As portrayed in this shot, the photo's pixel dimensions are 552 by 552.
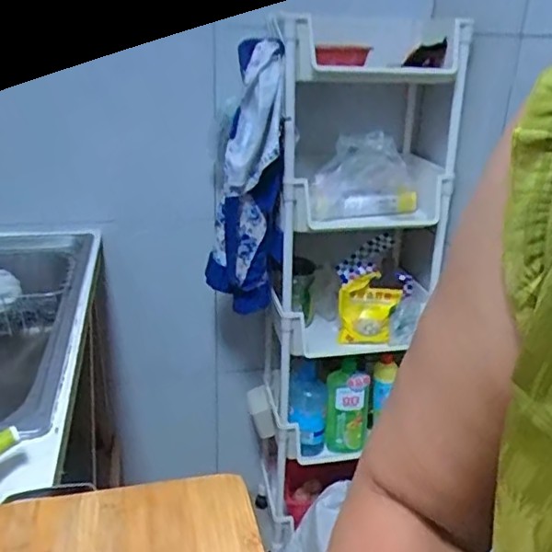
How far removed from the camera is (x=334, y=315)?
1.36 m

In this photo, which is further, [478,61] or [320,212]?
[320,212]

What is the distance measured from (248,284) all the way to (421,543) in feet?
2.73

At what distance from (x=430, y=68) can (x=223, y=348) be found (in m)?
0.78

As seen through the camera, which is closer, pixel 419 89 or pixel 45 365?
pixel 45 365

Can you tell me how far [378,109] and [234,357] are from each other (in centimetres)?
67.8

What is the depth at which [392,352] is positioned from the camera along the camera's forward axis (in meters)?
1.24

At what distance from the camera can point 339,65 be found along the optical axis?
3.416 feet

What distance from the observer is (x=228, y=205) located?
1065 mm

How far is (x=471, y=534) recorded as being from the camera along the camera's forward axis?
0.32 meters

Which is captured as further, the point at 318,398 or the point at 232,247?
the point at 318,398

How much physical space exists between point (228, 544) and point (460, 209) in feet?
2.73

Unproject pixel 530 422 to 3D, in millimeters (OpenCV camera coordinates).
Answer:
(104, 60, 238)

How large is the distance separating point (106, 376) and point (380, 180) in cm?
91.1

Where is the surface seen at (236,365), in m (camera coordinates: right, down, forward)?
(-0.099, 0.226, 1.473)

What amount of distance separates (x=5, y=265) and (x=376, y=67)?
830 mm

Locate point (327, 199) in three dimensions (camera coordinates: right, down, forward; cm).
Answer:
(10.3, -15.2, 115.3)

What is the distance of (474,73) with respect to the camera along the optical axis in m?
1.02

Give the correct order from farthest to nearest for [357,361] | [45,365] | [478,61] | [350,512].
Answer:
[357,361] → [478,61] → [45,365] → [350,512]

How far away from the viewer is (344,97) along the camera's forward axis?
44.82 inches

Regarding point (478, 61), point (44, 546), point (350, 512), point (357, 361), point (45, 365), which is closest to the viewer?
point (350, 512)

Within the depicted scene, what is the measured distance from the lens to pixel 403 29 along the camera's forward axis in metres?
1.16

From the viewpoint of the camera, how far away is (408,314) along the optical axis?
1.24m
